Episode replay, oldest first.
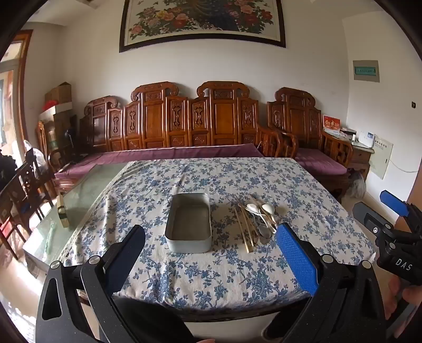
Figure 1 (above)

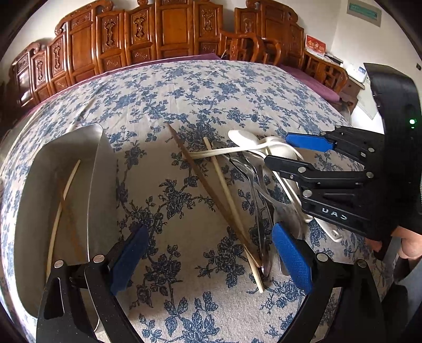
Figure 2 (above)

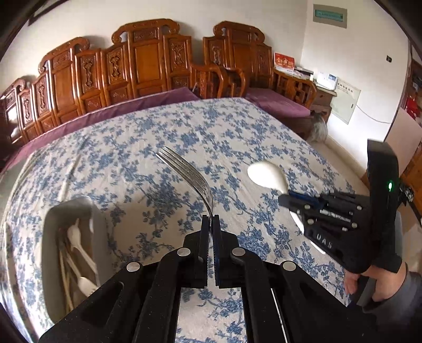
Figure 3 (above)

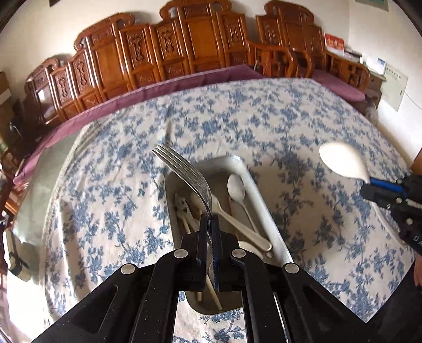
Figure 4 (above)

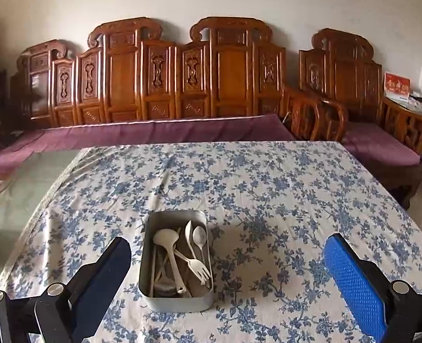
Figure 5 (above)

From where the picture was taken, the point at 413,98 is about 1372 mm away.
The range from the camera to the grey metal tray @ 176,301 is 336 mm.
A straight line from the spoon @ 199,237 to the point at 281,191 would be 285 mm long.
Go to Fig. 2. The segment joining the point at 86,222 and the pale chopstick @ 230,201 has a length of 161 mm.
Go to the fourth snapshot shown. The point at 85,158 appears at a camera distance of 409 mm.
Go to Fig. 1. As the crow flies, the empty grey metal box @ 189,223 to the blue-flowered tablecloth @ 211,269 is 180 mm.
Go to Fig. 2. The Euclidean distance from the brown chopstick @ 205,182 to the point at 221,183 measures 17 mm.
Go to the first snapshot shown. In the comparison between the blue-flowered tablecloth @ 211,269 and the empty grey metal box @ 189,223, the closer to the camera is the blue-flowered tablecloth.
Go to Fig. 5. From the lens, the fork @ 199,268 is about 411 mm away.
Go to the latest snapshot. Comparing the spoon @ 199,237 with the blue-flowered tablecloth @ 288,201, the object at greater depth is the blue-flowered tablecloth.
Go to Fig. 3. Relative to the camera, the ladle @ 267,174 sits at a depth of 217 mm.
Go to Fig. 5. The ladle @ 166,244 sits 461 mm from the camera.
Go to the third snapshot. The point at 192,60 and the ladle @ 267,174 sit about 1233 mm from each other.
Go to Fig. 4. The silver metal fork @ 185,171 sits 128 mm from the camera.
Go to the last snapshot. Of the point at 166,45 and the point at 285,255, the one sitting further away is the point at 166,45.
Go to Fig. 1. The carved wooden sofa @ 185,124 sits 1525 mm from the camera.
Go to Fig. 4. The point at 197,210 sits 266 mm from the camera.
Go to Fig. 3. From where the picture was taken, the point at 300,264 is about 206 mm away.
